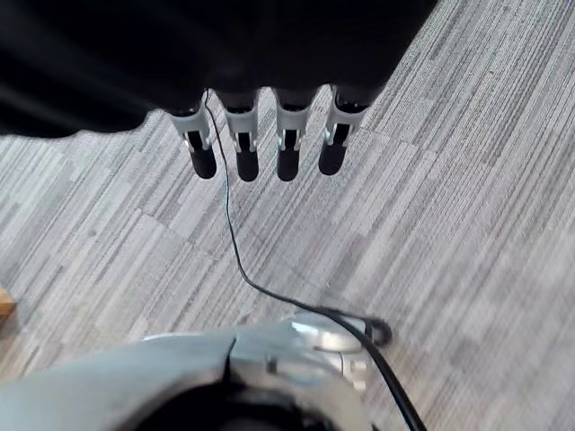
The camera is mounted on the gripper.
Depth reading at the spot at (x=437, y=132)?
60.6 cm

The spot at (x=514, y=341) or the spot at (x=478, y=111), which one's closer?
The spot at (x=514, y=341)

I'm trying to tell which is farther from the camera, the spot at (x=337, y=229) or the spot at (x=57, y=171).
The spot at (x=57, y=171)

Estimate the distance that separates the spot at (x=437, y=132) and the spot at (x=57, y=171).
106.5 cm

Distance of the spot at (x=443, y=212) from the lens?
57.7 cm

Is distance camera to the spot at (x=470, y=246) smaller than 35 cm? (Y/N)
N

